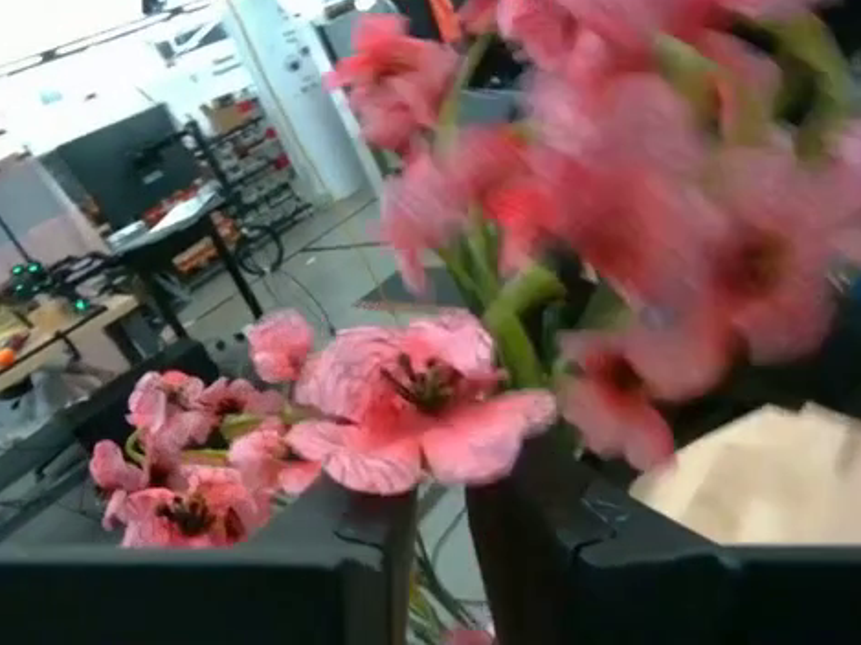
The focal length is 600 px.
Give me the side offset to the pink flower at column 279, row 335, measured from the fingertips. -> Left: 0.047 m.
